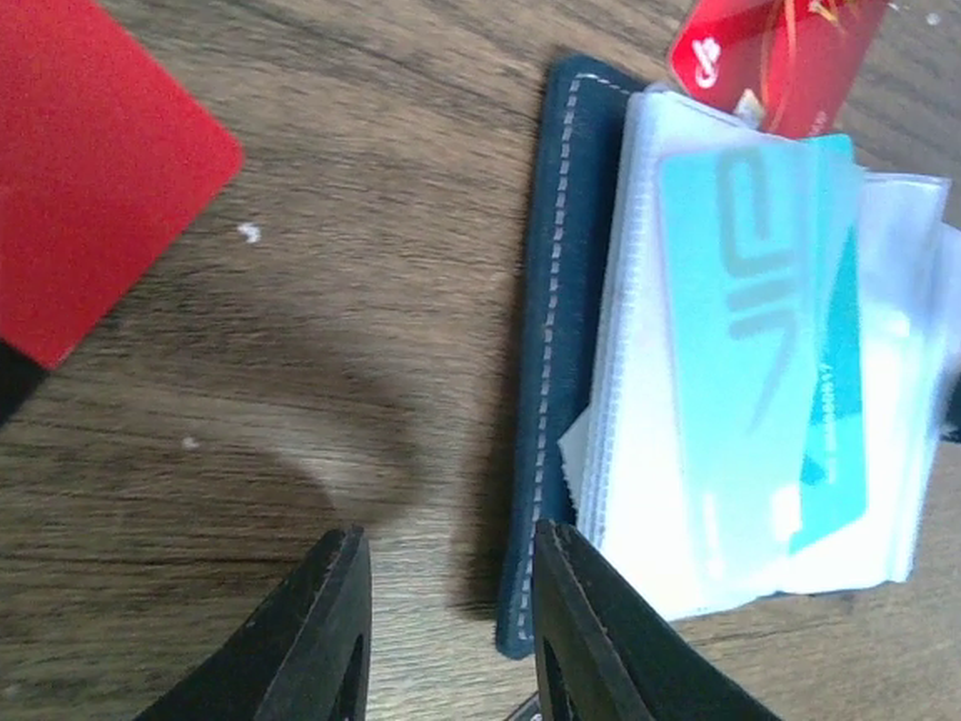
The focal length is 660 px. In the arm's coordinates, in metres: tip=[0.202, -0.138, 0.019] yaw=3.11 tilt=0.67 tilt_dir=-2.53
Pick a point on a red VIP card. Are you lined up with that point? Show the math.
Red VIP card: at (773, 40)
Going straight down, the gripper lands at: (408, 535)
Error right in the picture ~ 0.096 m
Error up in the picture ~ 0.097 m
Picture right, in the arm's axes = (cos(yaw), sin(yaw)) = (cos(3.11), sin(3.11)) = (-1.000, 0.032)
Picture up, in the arm's axes = (-sin(yaw), cos(yaw)) = (-0.032, -1.000)
Move = error right * picture right + error up * picture up = 0.096 * (-1.000, 0.032) + 0.097 * (-0.032, -1.000) = (-0.099, -0.094) m
Goal = tip + move = (0.202, -0.138) + (-0.099, -0.094) = (0.103, -0.232) m
Length of the move = sqrt((-0.099)**2 + (-0.094)**2) = 0.137 m
Lined up (within 0.02 m)? 0.137 >= 0.02, so no
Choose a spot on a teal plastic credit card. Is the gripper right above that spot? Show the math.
Teal plastic credit card: at (759, 216)
Going straight down, the gripper lands at: (408, 535)
Error right in the picture ~ 0.067 m
Error up in the picture ~ 0.054 m
Picture right, in the arm's axes = (cos(yaw), sin(yaw)) = (cos(3.11), sin(3.11)) = (-1.000, 0.032)
Picture up, in the arm's axes = (-sin(yaw), cos(yaw)) = (-0.032, -1.000)
Move = error right * picture right + error up * picture up = 0.067 * (-1.000, 0.032) + 0.054 * (-0.032, -1.000) = (-0.069, -0.052) m
Goal = tip + move = (0.202, -0.138) + (-0.069, -0.052) = (0.133, -0.190) m
Length of the move = sqrt((-0.069)**2 + (-0.052)**2) = 0.086 m
Lined up (within 0.02 m)? 0.086 >= 0.02, so no
